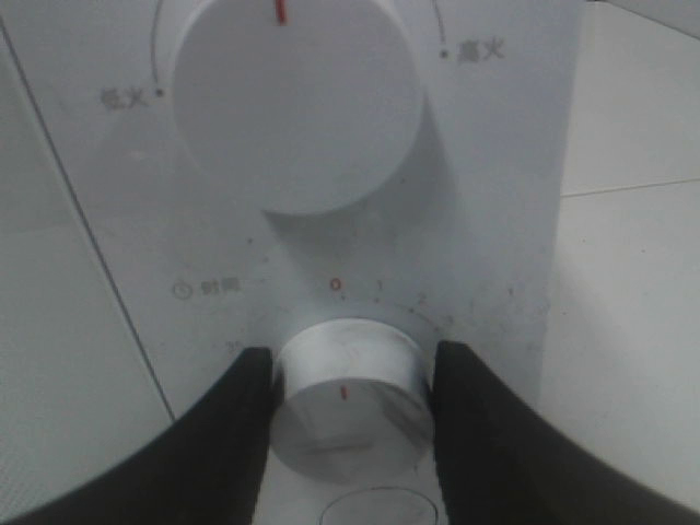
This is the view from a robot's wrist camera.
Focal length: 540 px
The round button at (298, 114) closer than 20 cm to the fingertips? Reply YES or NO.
YES

